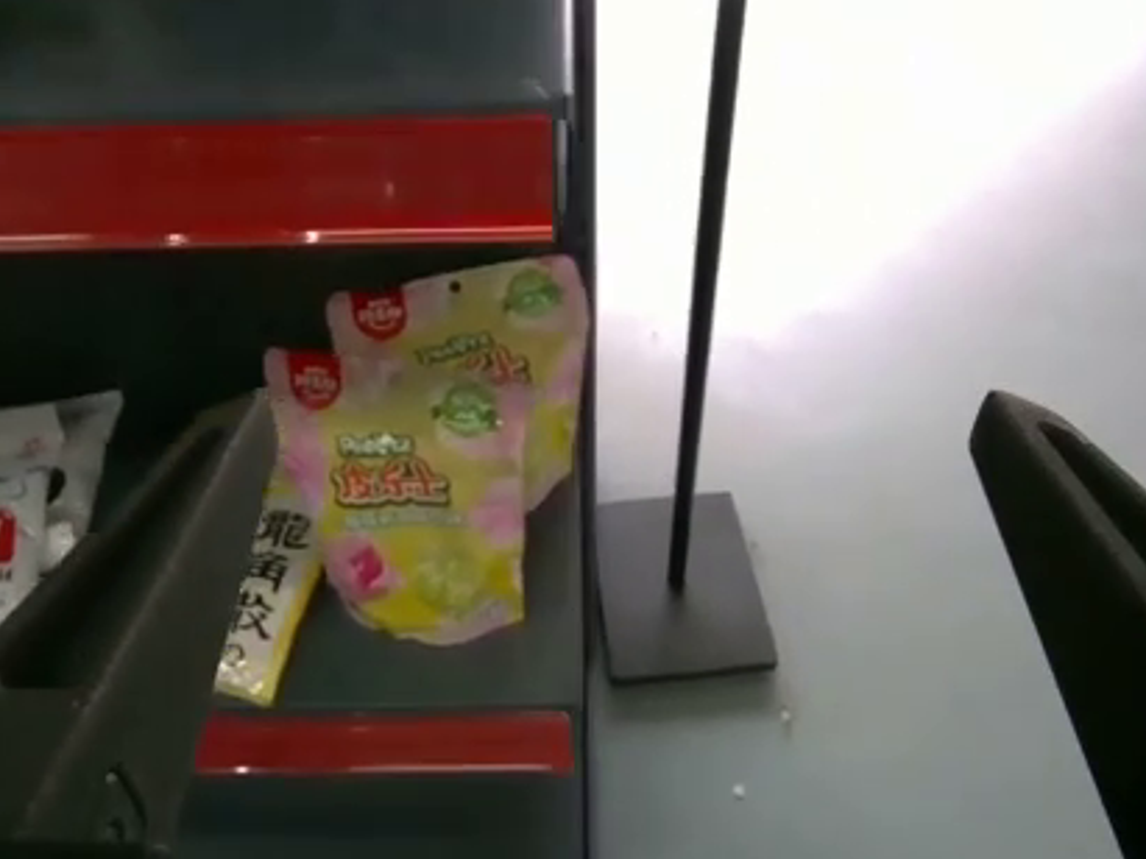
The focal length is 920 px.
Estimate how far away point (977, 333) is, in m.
1.641
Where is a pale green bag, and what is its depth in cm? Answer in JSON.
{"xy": [428, 453], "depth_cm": 56.2}
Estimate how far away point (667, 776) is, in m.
1.113
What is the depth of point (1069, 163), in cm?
197.0
